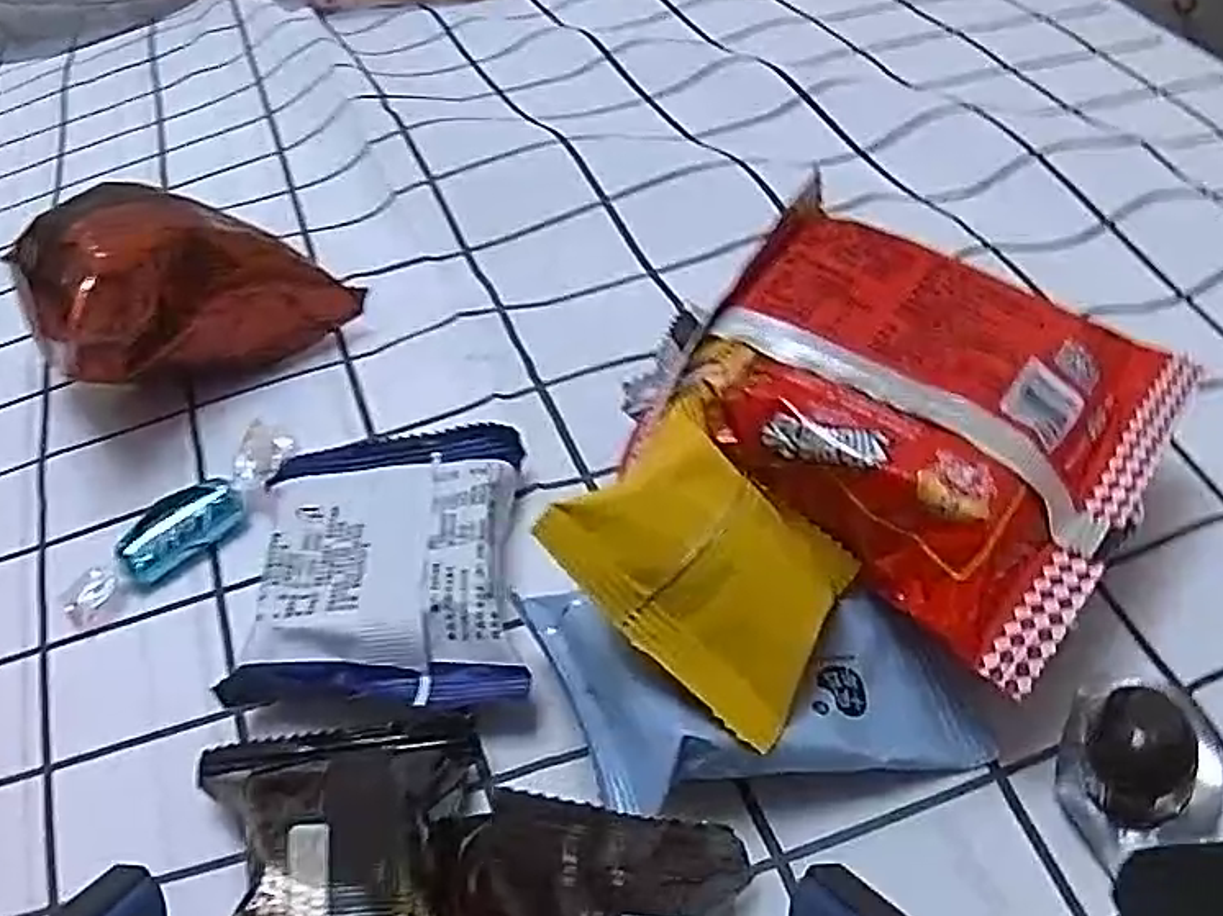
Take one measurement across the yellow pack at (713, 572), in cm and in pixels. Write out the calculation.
Physical size ≈ 5.0 cm
Edge pixels: (623, 469), (806, 679)
Apparent size = √((806 − 623)² + (679 − 469)²) = 279 px
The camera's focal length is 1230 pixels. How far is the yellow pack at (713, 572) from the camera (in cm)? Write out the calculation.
Depth = focal length × physical size / apparent size = 1230 × 5.0 / 279 = 22.0 cm
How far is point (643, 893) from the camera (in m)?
0.188
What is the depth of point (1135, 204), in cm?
33.5
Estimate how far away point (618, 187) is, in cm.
37.9
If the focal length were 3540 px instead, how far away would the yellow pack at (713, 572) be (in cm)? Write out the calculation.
Depth = focal length × physical size / apparent size = 3540 × 5.0 / 279 = 63.4 cm
